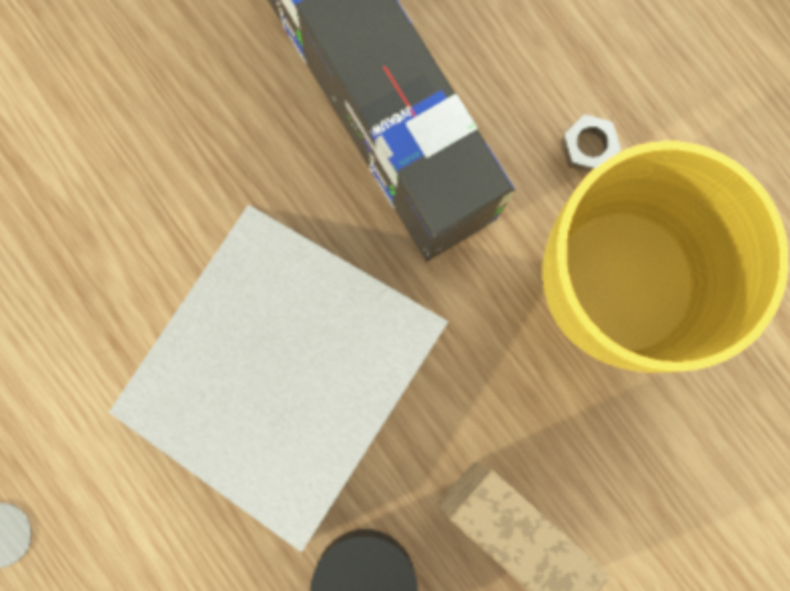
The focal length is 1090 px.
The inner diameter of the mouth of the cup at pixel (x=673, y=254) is 57 mm.
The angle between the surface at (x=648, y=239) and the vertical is 90 deg.
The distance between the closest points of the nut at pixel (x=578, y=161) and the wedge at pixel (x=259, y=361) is 67 mm.
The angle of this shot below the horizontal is 83 deg.
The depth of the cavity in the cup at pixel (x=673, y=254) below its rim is 59 mm.
